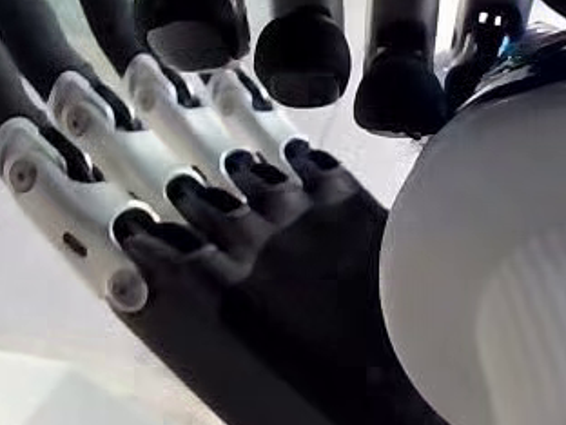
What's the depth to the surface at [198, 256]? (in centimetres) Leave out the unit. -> 13.8
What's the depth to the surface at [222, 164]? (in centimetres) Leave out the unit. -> 16.7
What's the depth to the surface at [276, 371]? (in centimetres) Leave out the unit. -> 12.5
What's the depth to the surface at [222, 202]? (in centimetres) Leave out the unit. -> 15.3
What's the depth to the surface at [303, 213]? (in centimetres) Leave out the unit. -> 15.3
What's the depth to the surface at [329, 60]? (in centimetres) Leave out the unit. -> 12.1
